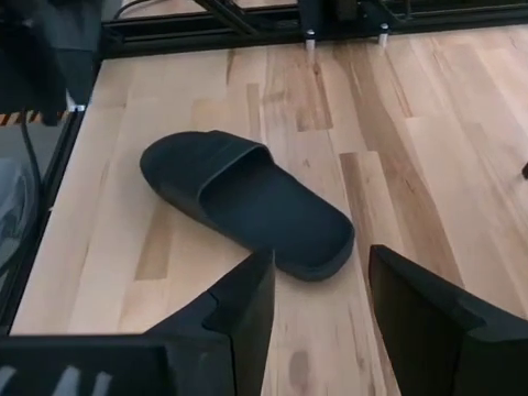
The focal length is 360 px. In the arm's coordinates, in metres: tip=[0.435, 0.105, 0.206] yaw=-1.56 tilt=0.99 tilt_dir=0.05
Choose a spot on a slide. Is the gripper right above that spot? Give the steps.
Slide: at (248, 204)
Spot straight below the gripper: (323, 379)
Offset right in the image ≈ -0.065 m
Offset up in the image ≈ 0.147 m
Image right, in the arm's axes = (cos(yaw), sin(yaw)) = (cos(-1.56), sin(-1.56)) = (0.011, -1.000)
Image up, in the arm's axes = (-sin(yaw), cos(yaw)) = (1.000, 0.011)
Move = offset right * image right + offset up * image up = -0.065 * (0.011, -1.000) + 0.147 * (1.000, 0.011) = (0.146, 0.067) m
Goal = tip + move = (0.435, 0.105) + (0.146, 0.067) = (0.581, 0.172) m
Distance to move = sqrt(0.146^2 + 0.067^2) = 0.161 m
Lined up (within 0.02 m)? 0.161 >= 0.02, so no
